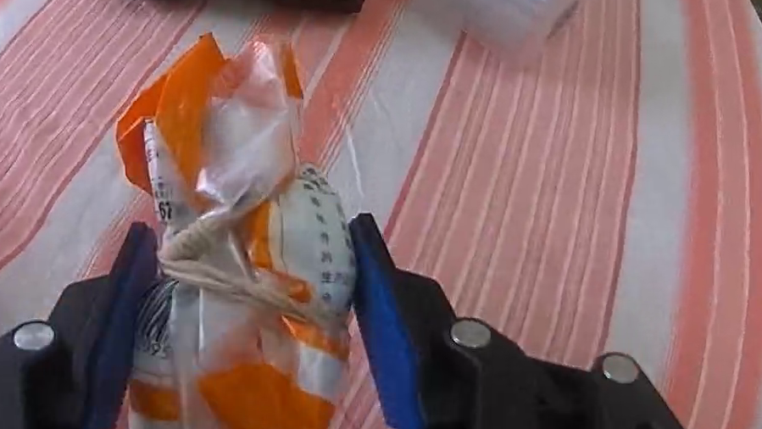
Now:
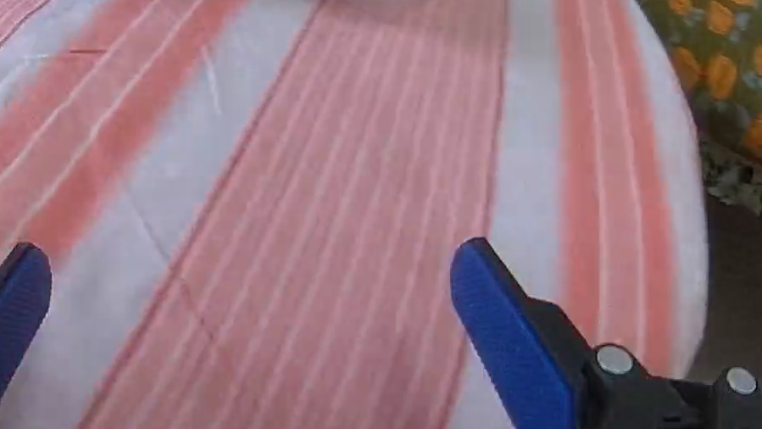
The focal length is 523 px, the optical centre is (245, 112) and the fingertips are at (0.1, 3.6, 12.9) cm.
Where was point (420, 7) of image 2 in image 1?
[556, 50]
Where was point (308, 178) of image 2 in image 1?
[452, 264]
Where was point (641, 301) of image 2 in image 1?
[734, 380]
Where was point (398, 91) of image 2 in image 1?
[538, 159]
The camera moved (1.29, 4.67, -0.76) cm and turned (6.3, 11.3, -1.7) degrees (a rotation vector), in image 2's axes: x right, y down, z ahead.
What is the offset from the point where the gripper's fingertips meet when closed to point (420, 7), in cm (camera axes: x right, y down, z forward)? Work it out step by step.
Match in image 1: (556, 50)
Lens distortion: significant, but it mostly cancels in the depth
Corrected for the turn = (556, 50) rotated by (-6.3, -11.3, 1.7) degrees = (429, 118)
Disparity in y = 118 - 7 = 111 px
Pixels from centre = 118 - 112 = 6 px
Depth = (focal length · move down - pixels from centre · move ahead) / disparity = (523 · 4.67 - 6 · (-0.76)) / 111 = (2442.41 - (-4.56)) / 111 = 2446.97 / 111 = 22.0 cm
Right of the camera ≈ 7.8 cm
Down from the camera ≈ -4.7 cm
From the fingertips = (right, down, depth) - fingertips = (7.8, -4.7, 22.0) - (0.1, 3.6, 12.9) = (7.7, -8.3, 9.1) cm
Between the fingers? no
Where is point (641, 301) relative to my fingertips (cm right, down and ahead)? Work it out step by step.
Match in image 1: (734, 380)
Lens distortion: too large to triangulate
Depth ≈ 12.9 cm
Right of the camera ≈ 13.2 cm
Down from the camera ≈ 6.3 cm
From the fingertips = (right, down, depth) - fingertips = (13.2, 6.3, 12.9) - (0.1, 3.6, 12.9) = (13.1, 2.7, 0.0) cm
Between the fingers? no
